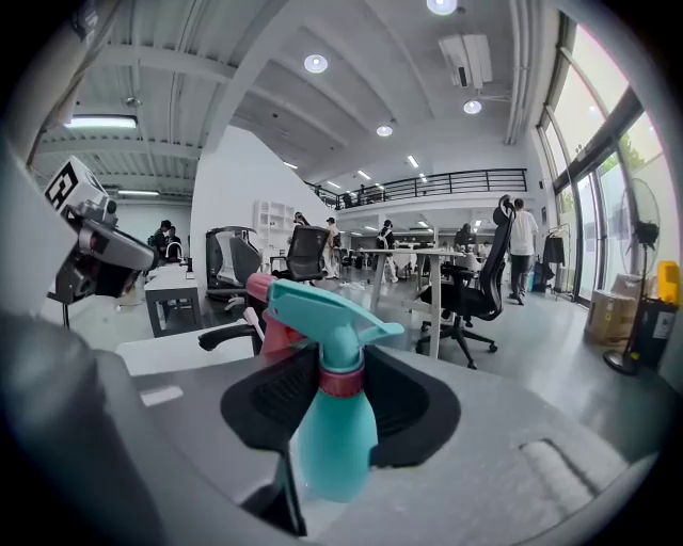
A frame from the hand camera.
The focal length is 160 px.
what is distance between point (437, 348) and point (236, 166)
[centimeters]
Roughly 422.2 cm in a straight line.
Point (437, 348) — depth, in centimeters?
Its depth is about 77.9 cm.
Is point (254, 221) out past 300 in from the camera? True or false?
false
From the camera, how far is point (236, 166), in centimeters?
About 267.6 cm.
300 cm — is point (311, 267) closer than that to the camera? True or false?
true
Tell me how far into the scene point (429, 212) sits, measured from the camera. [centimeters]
Around 504.7 cm.
